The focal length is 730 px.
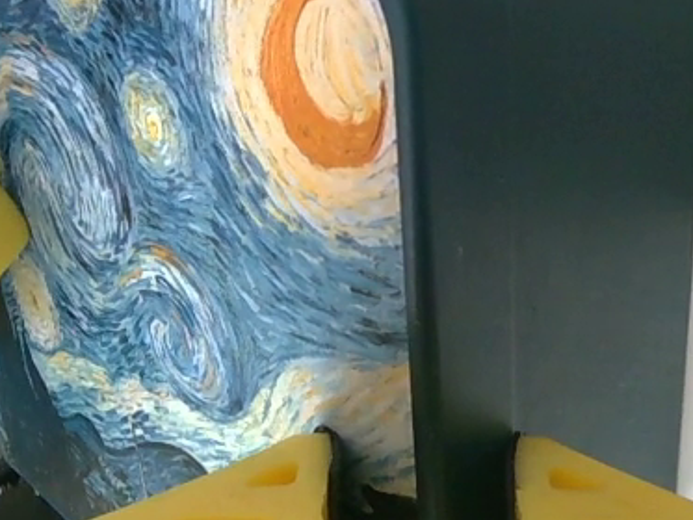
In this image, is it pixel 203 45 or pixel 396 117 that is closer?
pixel 396 117

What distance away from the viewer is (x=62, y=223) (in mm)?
141

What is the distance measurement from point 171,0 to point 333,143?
0.107 feet

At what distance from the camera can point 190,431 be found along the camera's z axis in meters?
0.125

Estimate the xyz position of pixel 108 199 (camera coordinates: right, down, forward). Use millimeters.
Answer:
(-39, -10, 124)

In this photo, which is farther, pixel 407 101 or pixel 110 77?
pixel 110 77

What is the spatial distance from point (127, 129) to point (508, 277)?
63mm

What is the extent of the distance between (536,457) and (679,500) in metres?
0.016

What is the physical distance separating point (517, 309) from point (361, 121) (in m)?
0.033

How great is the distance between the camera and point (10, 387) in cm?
19.4

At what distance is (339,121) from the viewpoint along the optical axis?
0.251 ft

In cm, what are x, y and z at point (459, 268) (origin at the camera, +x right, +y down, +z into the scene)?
(1.2, 0.1, 7.6)

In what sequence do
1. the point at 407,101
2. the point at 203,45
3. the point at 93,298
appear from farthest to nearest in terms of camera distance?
1. the point at 93,298
2. the point at 203,45
3. the point at 407,101

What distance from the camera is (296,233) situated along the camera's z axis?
88mm

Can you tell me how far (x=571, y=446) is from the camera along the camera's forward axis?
0.107 metres

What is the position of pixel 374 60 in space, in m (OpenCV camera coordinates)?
(0.003, -0.019, 0.070)

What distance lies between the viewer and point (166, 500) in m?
0.077

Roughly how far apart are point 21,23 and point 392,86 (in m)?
0.089

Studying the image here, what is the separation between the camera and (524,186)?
88mm

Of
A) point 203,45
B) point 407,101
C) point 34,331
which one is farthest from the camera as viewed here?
point 34,331

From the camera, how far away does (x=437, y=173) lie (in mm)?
71

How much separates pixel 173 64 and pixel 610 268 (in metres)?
0.068

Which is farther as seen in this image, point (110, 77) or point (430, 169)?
point (110, 77)
